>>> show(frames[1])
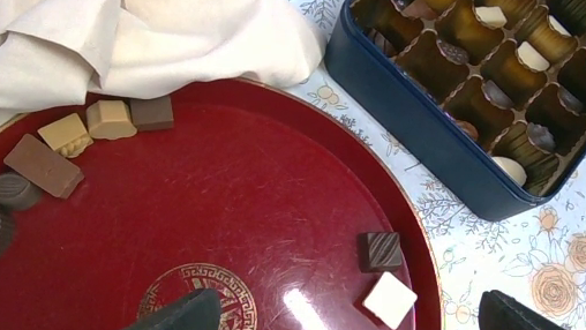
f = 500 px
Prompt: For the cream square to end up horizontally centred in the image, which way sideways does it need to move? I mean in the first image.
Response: left

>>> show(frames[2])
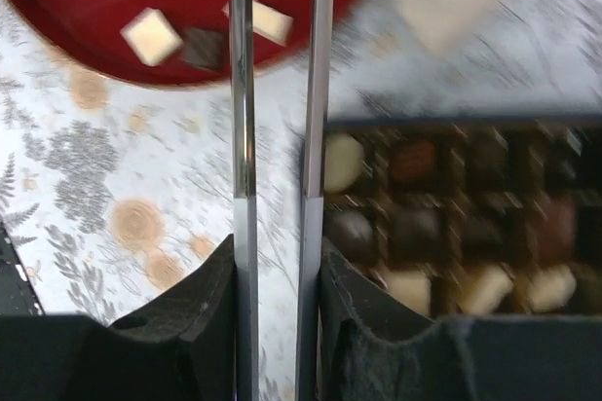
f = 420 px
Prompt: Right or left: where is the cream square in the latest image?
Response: left

